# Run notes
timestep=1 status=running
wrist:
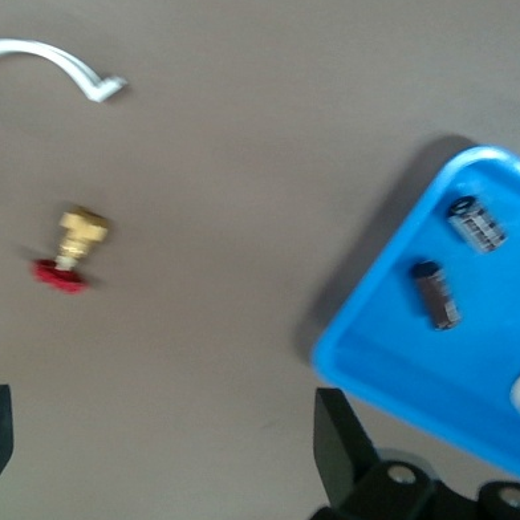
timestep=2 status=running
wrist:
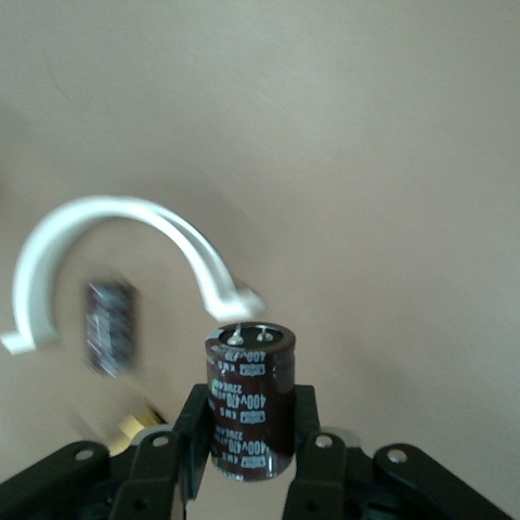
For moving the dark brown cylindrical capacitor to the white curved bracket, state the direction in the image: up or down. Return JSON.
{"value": "up"}
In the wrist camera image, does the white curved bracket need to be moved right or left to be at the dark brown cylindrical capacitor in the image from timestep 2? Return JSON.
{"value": "right"}
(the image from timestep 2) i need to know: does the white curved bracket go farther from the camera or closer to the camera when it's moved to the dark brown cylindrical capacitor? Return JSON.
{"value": "closer"}
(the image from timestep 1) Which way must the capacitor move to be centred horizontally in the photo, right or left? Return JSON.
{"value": "left"}
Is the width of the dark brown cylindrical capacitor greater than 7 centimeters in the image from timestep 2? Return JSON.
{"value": false}
